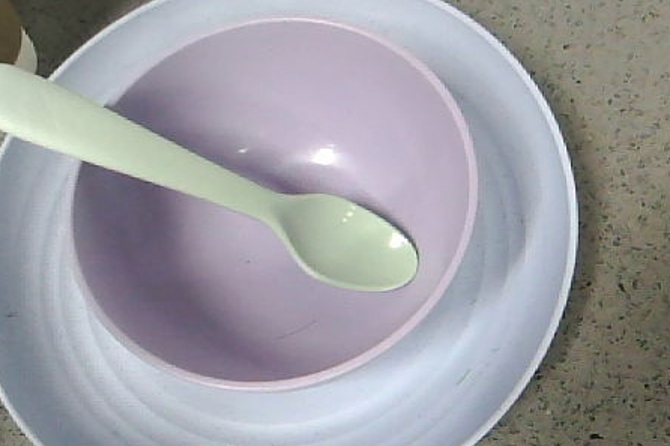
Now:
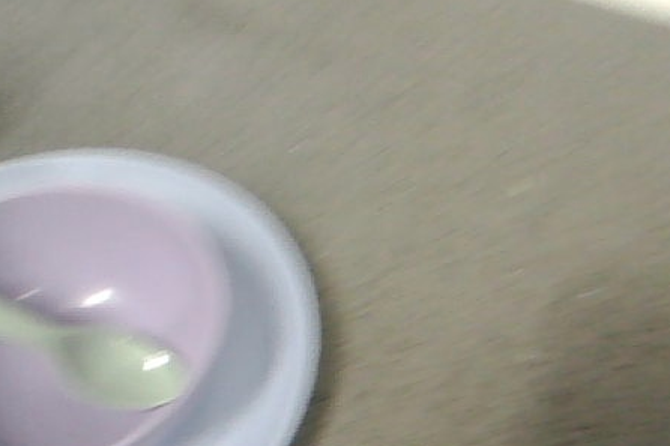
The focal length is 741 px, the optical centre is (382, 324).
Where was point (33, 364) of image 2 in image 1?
[252, 231]
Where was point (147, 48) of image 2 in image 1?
out of view
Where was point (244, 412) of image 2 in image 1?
[494, 301]
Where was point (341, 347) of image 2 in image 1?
[605, 217]
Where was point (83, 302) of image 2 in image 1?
[305, 160]
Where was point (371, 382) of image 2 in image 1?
[644, 263]
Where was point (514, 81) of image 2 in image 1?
out of view
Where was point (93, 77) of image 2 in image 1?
out of view
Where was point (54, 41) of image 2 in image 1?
out of view
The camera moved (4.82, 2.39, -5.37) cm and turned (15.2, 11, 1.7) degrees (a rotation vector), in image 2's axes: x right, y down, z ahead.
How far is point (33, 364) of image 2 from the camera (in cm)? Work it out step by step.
Same point in image 1: (252, 231)
Lens distortion: small
Without the rotation = (252, 231) rotated by (-15.2, -11, -1.7) degrees = (97, 436)
Disparity in y = 436 - 364 = 72 px
Pixels from centre = 436 - 324 = 112 px
Depth = (focal length * move down - pixels from centre * move ahead) / disparity = (741 * 2.39 - 112 * (-5.37)) / 72 = (1770.99 - (-601.44)) / 72 = 2372.43 / 72 = 33.0 cm
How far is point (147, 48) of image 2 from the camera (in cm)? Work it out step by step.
Same point in image 1: out of view, so can't triangulate
Estimated depth: about 47.5 cm
